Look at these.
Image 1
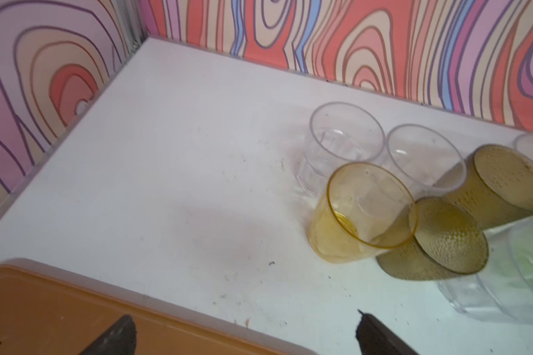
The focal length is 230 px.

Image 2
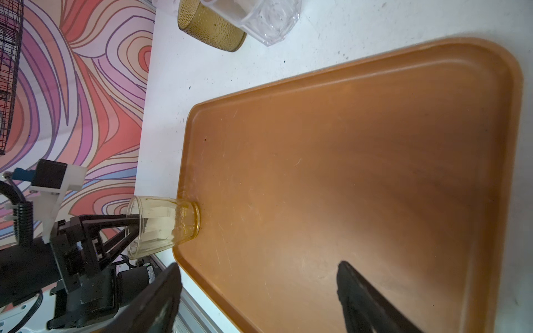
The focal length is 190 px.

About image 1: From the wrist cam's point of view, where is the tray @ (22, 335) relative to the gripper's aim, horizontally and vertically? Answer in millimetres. 210 to the left / 117 down
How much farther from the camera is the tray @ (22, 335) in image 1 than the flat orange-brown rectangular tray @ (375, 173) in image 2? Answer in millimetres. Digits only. 71
